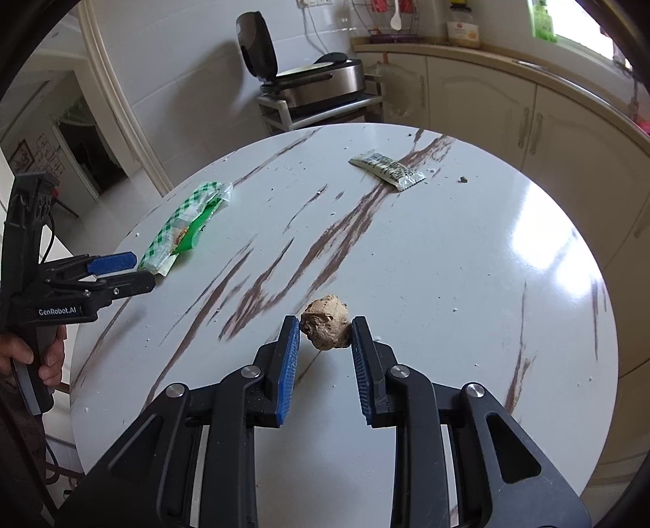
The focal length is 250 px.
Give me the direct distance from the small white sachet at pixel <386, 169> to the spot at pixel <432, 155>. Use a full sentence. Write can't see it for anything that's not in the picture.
The distance of the small white sachet at pixel <386, 169> from the spot at pixel <432, 155> is about 0.067 m.
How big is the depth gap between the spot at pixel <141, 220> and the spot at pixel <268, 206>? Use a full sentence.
Along the optical axis, the spot at pixel <141, 220> is offset behind the spot at pixel <268, 206> by 0.073 m.
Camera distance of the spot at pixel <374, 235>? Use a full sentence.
The camera sees the spot at pixel <374, 235> at a depth of 0.180 m.
